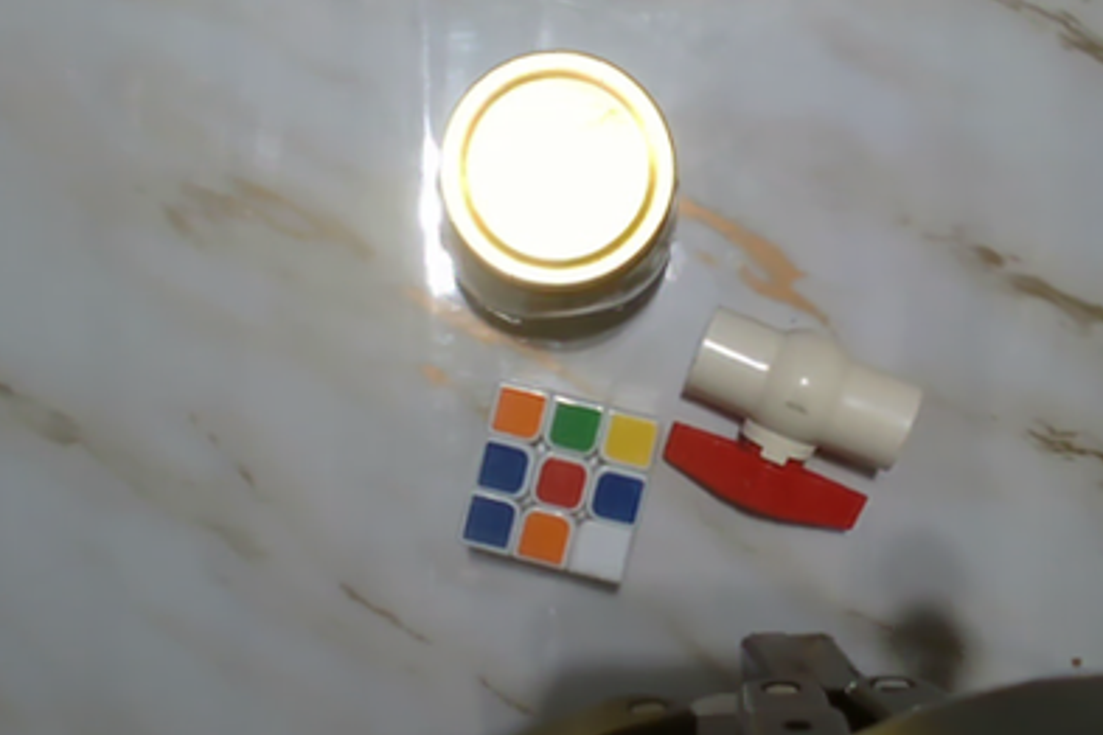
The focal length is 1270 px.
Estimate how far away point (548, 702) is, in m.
0.458
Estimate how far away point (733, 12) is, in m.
0.466
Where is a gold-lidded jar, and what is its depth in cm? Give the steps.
Position in the image: (559, 144)
Opposite edges: (558, 51), (558, 318)
Size in the image = 318 - 51 = 267 px
True size ~ 8.5 cm
Distance from the camera = focal length * true size / size in the image = 1270 * 8.5 / 267 = 40.4 cm
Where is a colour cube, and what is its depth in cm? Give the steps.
Position in the image: (571, 450)
Opposite edges: (540, 565), (582, 402)
Size in the image = sqrt((582 - 540)**2 + (565 - 402)**2) = 168 px
True size ~ 5.4 cm
Distance from the camera = focal length * true size / size in the image = 1270 * 5.4 / 168 = 40.8 cm
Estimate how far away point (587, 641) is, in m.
0.459
